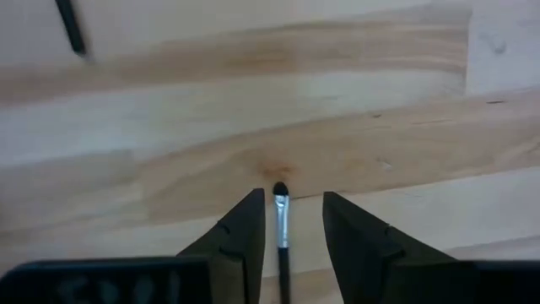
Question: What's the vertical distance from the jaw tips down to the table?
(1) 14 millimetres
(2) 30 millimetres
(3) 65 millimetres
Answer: 2

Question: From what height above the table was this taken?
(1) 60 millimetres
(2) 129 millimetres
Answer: 2

